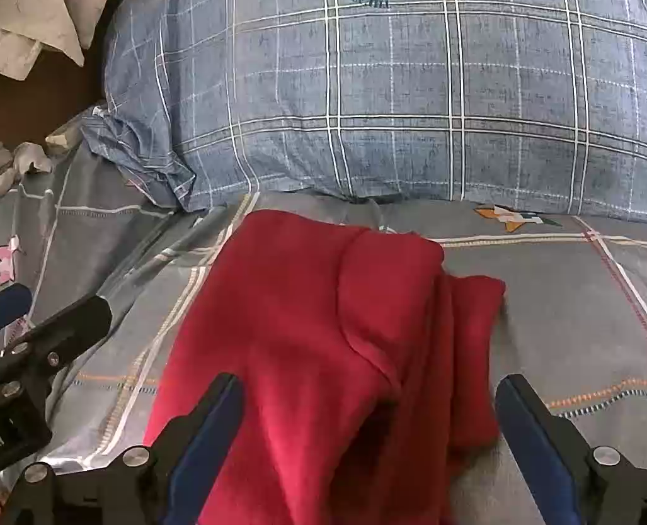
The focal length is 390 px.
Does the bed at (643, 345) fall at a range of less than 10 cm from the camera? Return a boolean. false
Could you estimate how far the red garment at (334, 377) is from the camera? 19.7 cm
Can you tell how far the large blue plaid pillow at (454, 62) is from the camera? 40.5 cm
